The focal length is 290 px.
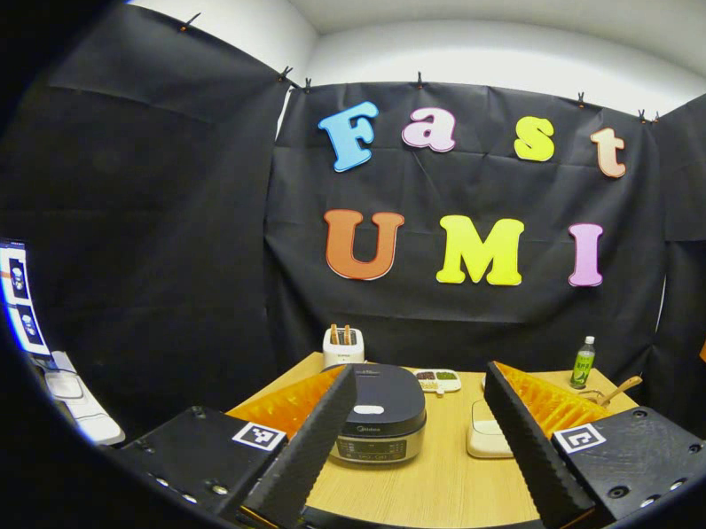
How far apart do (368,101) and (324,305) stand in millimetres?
1019

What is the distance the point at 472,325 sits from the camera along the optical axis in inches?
38.36

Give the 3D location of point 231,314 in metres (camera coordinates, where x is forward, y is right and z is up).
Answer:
(1.021, -0.481, -0.217)

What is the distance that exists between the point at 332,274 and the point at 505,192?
30.12 inches

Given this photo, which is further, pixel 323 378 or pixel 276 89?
pixel 276 89

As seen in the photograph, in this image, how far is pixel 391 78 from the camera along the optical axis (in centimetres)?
114.6

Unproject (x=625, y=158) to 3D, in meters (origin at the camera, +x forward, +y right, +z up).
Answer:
(0.680, 1.097, 0.510)

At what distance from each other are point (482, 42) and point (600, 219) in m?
1.340

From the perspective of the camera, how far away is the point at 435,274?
3.345ft

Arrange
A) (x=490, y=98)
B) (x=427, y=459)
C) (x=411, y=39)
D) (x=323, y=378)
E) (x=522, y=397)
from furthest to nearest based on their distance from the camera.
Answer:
1. (x=411, y=39)
2. (x=490, y=98)
3. (x=427, y=459)
4. (x=323, y=378)
5. (x=522, y=397)

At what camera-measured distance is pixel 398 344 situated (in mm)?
1047

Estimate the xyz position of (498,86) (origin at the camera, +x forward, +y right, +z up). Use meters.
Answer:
(0.976, 0.638, 0.991)

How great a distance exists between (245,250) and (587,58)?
2.176 m

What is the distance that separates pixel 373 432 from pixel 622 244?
1.128m

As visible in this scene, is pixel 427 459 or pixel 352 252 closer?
pixel 427 459

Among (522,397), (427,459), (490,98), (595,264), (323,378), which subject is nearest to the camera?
(522,397)

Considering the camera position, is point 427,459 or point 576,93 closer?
point 427,459

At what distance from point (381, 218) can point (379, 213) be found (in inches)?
1.02

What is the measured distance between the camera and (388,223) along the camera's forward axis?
1.065m

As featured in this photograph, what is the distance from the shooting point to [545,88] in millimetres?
895

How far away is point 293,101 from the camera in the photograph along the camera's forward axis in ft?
3.784

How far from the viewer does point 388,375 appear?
0.541 meters

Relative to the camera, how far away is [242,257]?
1.059m
